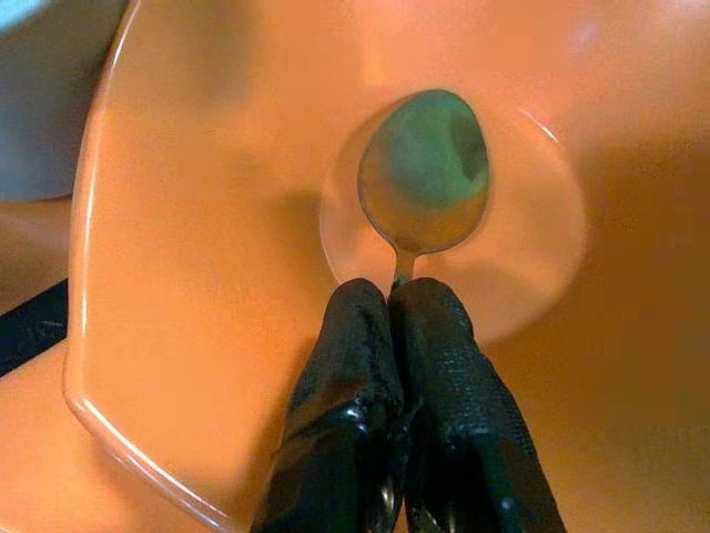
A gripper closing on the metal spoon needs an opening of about 0.043m.
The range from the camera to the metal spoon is 0.135m.
